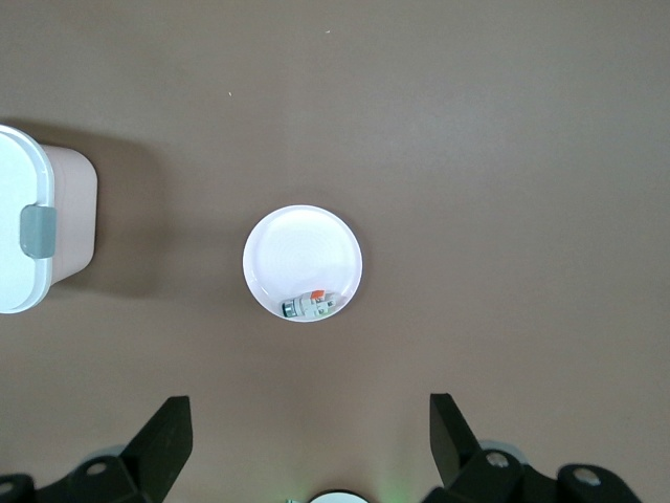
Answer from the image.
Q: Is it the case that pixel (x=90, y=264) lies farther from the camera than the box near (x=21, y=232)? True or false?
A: true
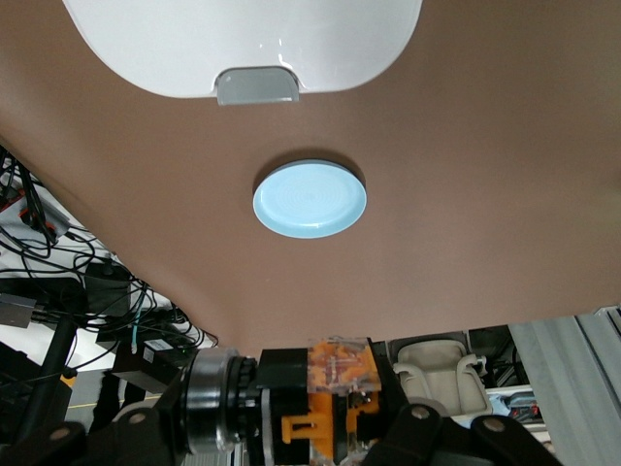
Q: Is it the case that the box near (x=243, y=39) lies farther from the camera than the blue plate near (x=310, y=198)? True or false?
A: false
